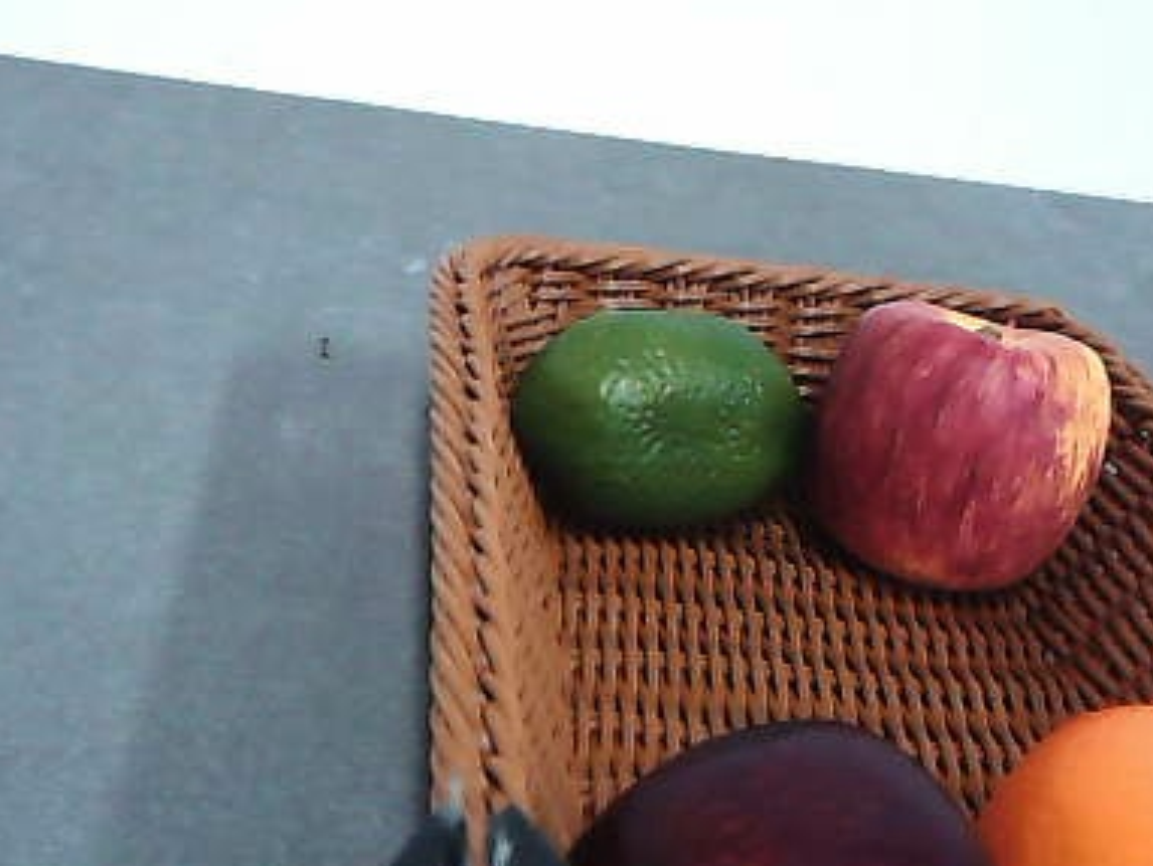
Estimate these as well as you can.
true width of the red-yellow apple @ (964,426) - 68mm
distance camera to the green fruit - 343mm
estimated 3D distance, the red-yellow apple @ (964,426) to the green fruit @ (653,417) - 74mm
